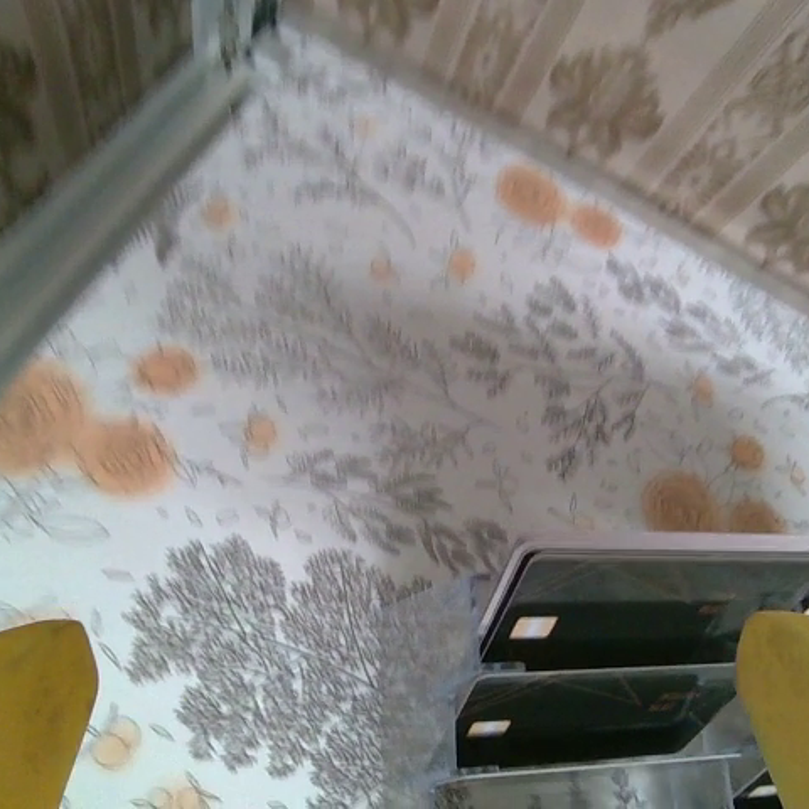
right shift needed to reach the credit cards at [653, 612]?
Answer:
Yes
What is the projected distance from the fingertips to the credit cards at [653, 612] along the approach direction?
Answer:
6.3 centimeters more.
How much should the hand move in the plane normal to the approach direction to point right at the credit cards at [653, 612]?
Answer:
It's 6.4 centimeters to the right and 5.4 centimeters down.
